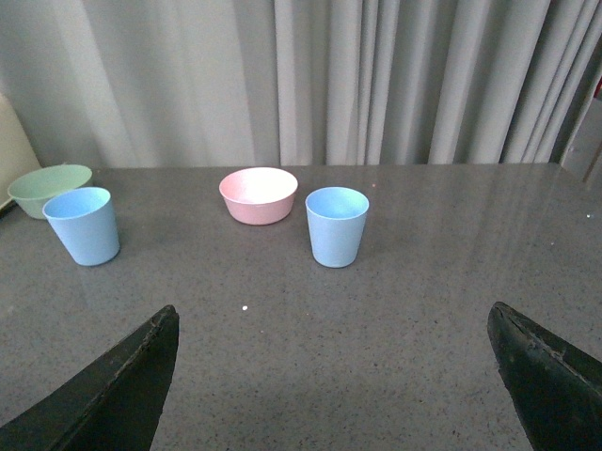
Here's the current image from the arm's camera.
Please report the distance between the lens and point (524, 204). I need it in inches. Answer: I'd estimate 24.1 inches.
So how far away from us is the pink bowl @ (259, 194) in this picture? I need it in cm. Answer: Approximately 63.2 centimeters.
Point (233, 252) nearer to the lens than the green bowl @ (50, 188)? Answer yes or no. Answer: yes
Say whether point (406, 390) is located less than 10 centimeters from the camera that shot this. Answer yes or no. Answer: no
